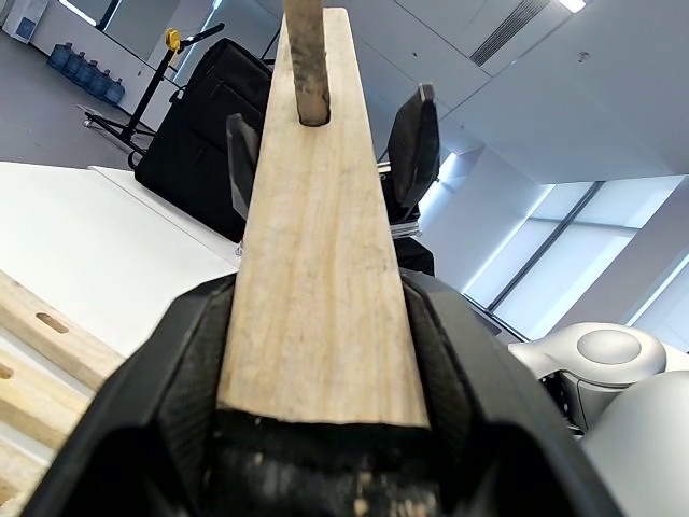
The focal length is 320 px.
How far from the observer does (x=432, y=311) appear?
6.6 centimetres

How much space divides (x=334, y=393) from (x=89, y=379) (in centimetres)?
31.9

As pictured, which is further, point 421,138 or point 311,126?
point 421,138

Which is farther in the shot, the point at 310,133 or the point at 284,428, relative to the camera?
the point at 310,133

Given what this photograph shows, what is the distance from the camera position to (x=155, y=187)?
0.840m

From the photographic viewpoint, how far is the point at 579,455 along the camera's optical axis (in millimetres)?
44

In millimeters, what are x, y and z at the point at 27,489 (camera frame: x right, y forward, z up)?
(-194, 194, -134)

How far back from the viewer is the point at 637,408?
0.729 ft

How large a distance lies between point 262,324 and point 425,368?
0.037 meters

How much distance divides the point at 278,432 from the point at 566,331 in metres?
0.332

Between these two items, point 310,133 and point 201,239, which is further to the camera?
point 201,239

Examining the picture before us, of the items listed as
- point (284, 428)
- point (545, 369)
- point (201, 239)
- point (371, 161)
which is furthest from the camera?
point (201, 239)

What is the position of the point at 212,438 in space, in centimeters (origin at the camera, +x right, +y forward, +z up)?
(-2.5, 6.3, -3.2)

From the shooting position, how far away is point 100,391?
0.054 metres

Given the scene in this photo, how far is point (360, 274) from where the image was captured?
8.2cm

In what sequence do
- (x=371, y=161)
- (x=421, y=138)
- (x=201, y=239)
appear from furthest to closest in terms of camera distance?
(x=201, y=239)
(x=421, y=138)
(x=371, y=161)

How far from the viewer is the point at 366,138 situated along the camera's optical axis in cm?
11.2

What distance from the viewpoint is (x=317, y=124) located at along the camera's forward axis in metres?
0.116

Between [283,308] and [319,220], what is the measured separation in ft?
0.096

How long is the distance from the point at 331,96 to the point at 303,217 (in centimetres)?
6.3

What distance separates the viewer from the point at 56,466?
0.142ft

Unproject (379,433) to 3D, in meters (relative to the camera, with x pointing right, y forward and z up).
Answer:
(0.007, 0.063, -0.031)

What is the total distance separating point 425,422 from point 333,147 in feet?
0.287
